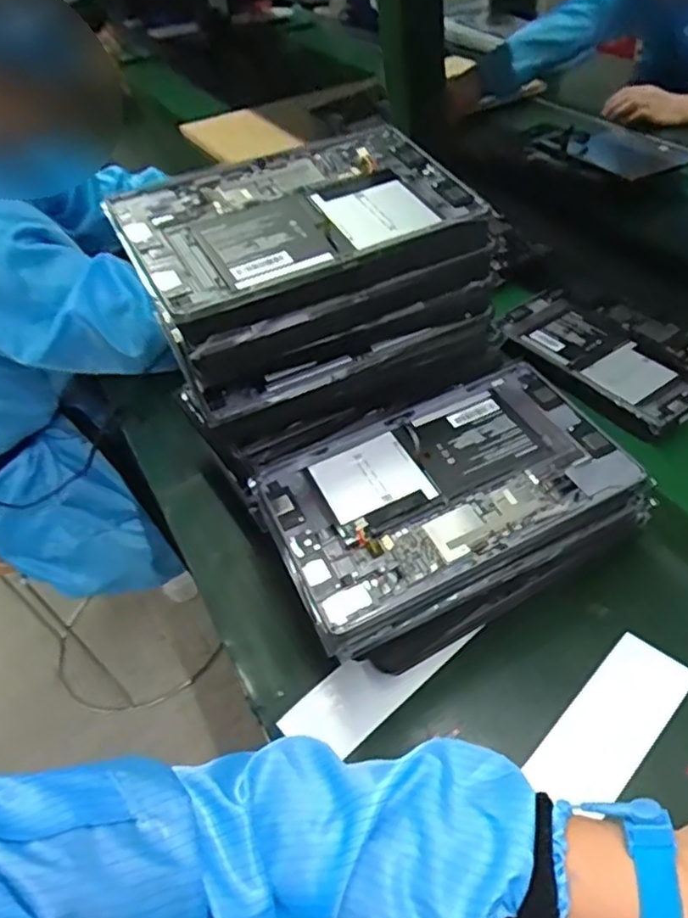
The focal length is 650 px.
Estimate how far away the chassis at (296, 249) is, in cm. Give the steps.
Edges: (142, 283), (456, 177)
Actual size ≈ 25.9 cm
Size in the image = √((456 − 142)² + (283 − 177)²) = 331 px
Distance from the camera = focal length × actual size / size in the image = 650 × 25.9 / 331 = 50.9 cm
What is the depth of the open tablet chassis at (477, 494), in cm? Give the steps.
Edges: (293, 584), (601, 430)
Actual size ≈ 26.4 cm
Size in the image = √((601 − 293)² + (584 − 430)²) = 344 px
Distance from the camera = focal length × actual size / size in the image = 650 × 26.4 / 344 = 49.9 cm
